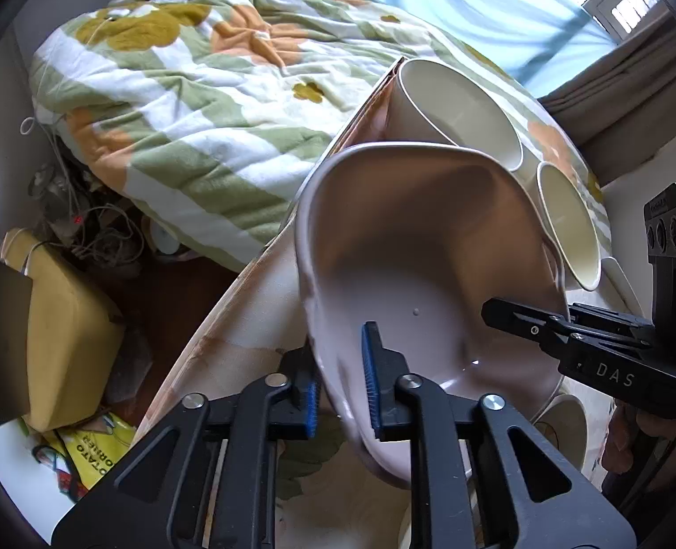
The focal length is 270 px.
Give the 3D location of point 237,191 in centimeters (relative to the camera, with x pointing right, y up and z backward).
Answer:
(-13.5, 11.0, -33.8)

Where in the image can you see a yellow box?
[64,330]

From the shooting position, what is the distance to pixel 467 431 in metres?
0.063

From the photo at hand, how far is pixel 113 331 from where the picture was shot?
0.579 metres

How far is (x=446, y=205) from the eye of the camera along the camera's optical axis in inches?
5.29

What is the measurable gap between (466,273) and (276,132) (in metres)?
0.335

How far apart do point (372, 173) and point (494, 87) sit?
844 mm

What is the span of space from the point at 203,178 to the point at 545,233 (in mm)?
381

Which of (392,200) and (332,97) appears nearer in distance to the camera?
(392,200)

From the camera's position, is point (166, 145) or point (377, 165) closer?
point (377, 165)

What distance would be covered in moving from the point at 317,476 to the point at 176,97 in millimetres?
498

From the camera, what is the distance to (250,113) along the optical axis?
1.165ft

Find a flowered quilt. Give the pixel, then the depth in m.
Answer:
(189, 99), 0.323 m

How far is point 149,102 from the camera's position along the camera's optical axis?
28.2cm

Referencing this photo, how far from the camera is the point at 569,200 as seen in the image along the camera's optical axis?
6.76 inches

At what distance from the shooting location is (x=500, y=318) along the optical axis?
0.132 meters

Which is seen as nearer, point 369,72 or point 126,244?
point 369,72

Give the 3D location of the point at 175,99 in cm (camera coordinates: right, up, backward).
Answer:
(-26.2, 27.5, -31.1)

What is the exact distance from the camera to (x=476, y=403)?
0.069 metres
